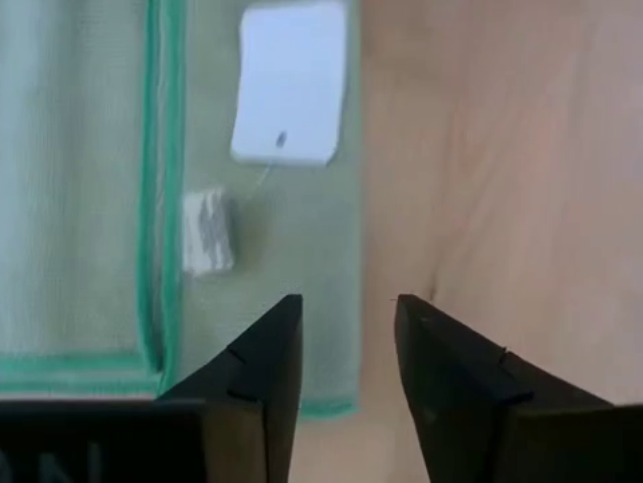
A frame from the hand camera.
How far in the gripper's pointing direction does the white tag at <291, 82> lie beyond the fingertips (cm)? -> The white tag at <291, 82> is 5.7 centimetres ahead.
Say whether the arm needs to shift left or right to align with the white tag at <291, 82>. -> Pretty sure it's left.
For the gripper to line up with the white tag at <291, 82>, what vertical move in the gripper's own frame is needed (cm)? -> 5.7 centimetres up relative to the gripper axis.
